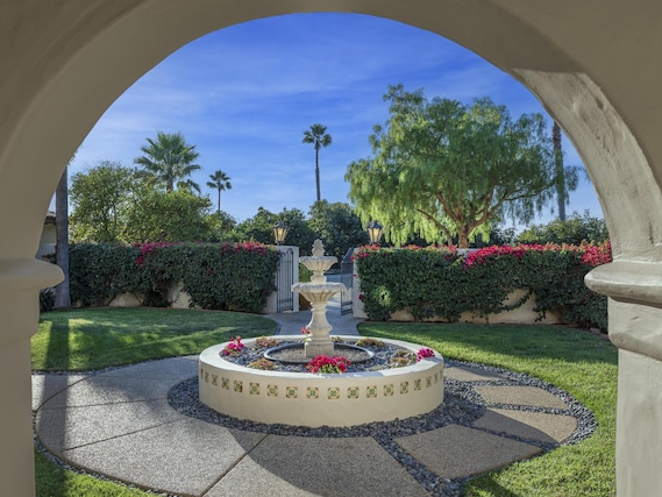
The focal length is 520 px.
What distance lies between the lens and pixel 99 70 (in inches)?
66.7

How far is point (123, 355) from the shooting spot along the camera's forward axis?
29.6 feet

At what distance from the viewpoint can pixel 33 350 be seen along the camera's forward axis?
902 centimetres

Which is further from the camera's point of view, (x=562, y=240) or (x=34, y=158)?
(x=562, y=240)

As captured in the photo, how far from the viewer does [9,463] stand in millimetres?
1754

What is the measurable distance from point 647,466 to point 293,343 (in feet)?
22.4

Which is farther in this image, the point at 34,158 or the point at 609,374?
the point at 609,374

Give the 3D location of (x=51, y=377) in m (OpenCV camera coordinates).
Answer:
(-4.02, 1.86, 7.42)

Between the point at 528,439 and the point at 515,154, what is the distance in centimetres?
1840

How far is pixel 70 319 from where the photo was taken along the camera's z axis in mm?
13496

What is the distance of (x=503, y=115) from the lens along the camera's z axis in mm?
22459

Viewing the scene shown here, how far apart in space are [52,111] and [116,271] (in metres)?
17.0

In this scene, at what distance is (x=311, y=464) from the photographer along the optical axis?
174 inches

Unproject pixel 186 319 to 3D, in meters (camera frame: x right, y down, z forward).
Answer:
(-3.86, 1.90, 13.84)

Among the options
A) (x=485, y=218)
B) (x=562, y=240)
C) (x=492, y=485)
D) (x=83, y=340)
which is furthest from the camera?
(x=562, y=240)

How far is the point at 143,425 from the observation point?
540 centimetres

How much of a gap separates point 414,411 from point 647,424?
4.43m

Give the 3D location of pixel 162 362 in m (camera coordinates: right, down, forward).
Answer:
(-2.82, 1.90, 8.63)

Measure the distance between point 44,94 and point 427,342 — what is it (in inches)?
373

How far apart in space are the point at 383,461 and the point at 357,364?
2523 millimetres

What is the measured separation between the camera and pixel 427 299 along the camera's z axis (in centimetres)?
1383

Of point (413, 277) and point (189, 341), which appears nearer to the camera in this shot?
point (189, 341)

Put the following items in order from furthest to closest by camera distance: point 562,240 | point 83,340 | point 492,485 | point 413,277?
point 562,240 > point 413,277 > point 83,340 > point 492,485
